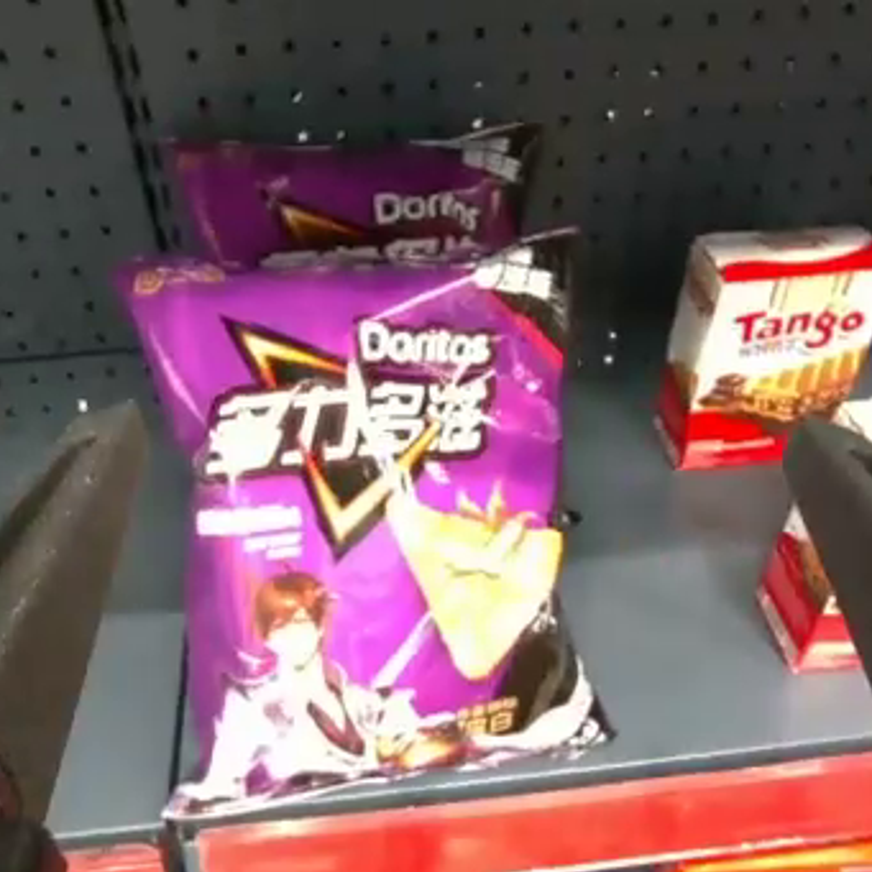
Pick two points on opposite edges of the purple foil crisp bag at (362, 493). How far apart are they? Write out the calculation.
True span ≈ 21.3 cm
Edges: (346, 267), (384, 774)
Span in pixels = √((384 - 346)² + (774 - 267)²) = 508 px
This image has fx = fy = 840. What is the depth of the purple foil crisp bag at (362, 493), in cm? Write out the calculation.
Depth = focal length · true span / span in pixels = 840 · 21.3 / 508 = 35.2 cm
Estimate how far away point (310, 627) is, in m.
0.335
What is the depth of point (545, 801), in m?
0.373
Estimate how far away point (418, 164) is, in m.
0.431
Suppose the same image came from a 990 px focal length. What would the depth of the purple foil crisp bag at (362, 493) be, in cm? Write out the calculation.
Depth = focal length · true span / span in pixels = 990 · 21.3 / 508 = 41.5 cm
